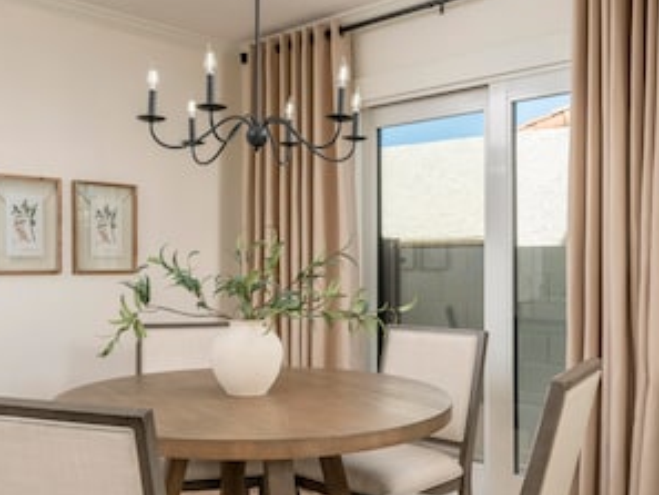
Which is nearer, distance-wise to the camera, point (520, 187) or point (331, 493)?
point (331, 493)

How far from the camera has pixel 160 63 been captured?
419 centimetres

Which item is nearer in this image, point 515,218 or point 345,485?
point 345,485

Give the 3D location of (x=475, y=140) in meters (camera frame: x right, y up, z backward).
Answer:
(0.69, 0.50, -3.62)

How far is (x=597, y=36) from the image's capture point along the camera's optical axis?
2.98 m

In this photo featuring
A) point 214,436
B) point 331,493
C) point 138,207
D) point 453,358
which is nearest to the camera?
point 214,436

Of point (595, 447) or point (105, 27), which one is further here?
point (105, 27)

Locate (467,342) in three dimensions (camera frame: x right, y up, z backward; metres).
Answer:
(0.51, -0.36, -2.82)

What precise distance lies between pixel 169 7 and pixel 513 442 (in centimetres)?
271

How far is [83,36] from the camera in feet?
12.5

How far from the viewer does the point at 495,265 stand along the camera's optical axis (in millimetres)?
3471

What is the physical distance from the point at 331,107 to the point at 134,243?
1.28 m

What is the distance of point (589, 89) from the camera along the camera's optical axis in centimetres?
298

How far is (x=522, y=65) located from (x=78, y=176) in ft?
7.22

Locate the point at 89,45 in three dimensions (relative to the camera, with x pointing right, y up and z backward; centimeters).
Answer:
(-123, 103, -385)

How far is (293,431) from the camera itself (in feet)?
5.92

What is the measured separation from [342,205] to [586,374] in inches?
87.9

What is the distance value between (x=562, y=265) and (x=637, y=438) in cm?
84

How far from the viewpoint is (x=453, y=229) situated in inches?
146

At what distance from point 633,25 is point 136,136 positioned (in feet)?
8.13

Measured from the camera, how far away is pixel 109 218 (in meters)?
3.90

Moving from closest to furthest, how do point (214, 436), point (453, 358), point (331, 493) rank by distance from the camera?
1. point (214, 436)
2. point (331, 493)
3. point (453, 358)

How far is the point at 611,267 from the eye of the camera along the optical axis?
2863 millimetres
